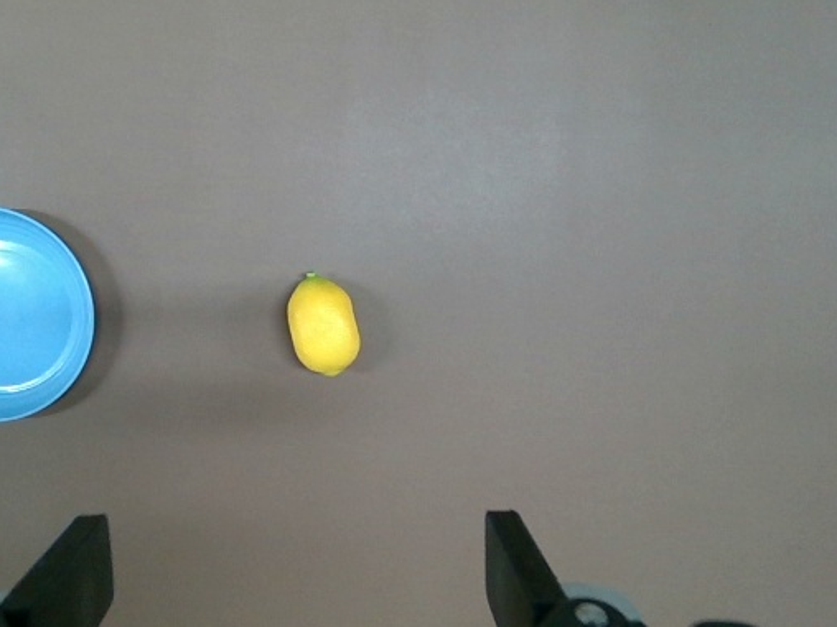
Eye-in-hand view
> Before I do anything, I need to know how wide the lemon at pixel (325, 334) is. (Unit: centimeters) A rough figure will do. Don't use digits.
six centimetres
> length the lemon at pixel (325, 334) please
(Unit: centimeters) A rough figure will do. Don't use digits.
nine centimetres
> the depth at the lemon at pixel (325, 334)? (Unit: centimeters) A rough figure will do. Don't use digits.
fifty-five centimetres
